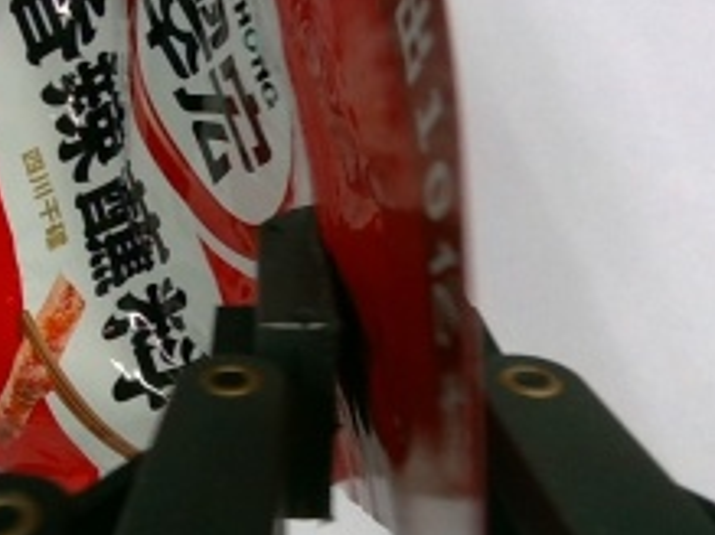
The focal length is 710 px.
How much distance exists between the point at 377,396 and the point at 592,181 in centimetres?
23.0

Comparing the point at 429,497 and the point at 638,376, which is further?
the point at 638,376

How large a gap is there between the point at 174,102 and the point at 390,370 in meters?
0.08

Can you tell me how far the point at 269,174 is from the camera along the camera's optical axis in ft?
0.37

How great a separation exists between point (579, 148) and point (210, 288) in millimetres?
196

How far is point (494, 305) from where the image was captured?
10.40 inches

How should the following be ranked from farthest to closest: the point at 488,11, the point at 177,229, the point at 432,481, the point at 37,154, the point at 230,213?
the point at 488,11 → the point at 37,154 → the point at 177,229 → the point at 230,213 → the point at 432,481

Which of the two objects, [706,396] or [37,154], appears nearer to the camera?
[37,154]

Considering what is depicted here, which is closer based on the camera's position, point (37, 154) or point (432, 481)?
point (432, 481)

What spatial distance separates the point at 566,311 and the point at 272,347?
21.1 centimetres

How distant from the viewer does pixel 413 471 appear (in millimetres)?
81

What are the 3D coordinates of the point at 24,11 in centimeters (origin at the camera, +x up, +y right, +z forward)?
(6.3, -8.2, 16.3)

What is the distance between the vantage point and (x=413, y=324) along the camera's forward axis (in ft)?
0.24

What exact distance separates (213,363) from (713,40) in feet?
1.09

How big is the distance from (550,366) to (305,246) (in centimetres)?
3.5

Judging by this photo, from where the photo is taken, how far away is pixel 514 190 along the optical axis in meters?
0.28

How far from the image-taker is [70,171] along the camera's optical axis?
0.17 meters

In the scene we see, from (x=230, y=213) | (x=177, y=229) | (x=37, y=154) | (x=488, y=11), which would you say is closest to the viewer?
(x=230, y=213)

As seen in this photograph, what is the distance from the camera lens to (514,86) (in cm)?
29.3

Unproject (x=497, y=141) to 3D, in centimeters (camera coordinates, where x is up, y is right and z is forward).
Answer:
(5.0, 5.4, 28.3)

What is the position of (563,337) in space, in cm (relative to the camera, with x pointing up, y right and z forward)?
(-2.5, 7.3, 26.8)

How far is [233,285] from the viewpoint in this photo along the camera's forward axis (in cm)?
14.0

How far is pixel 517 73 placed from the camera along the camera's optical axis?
295mm
